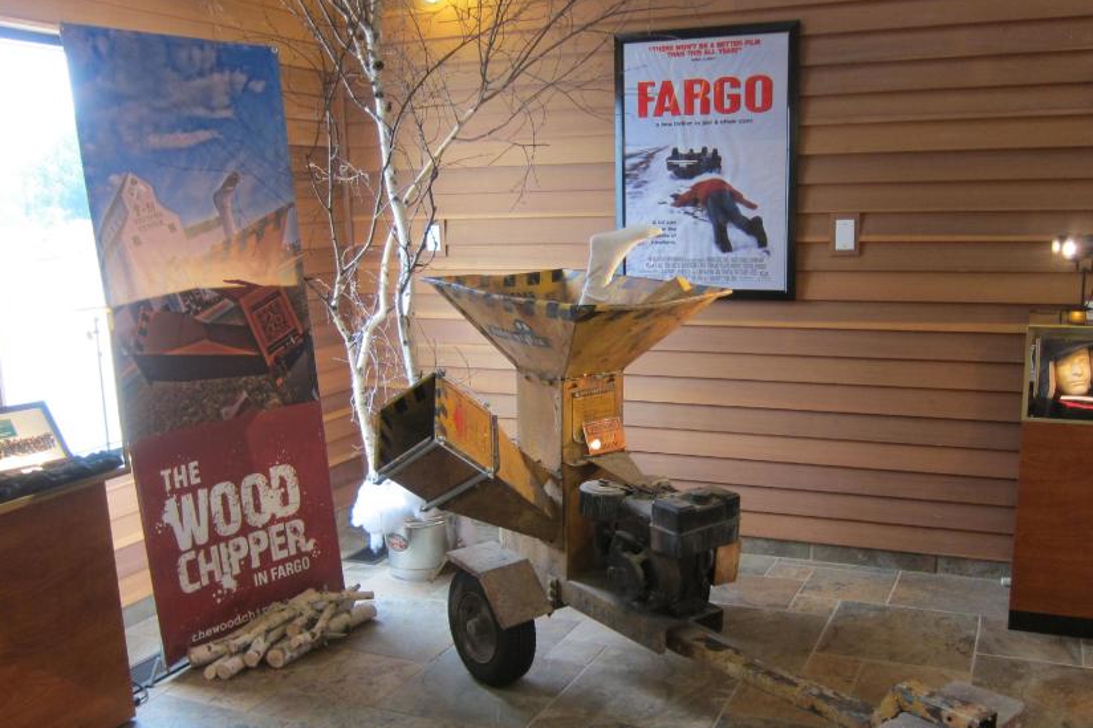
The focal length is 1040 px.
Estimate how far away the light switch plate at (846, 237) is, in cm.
514.5
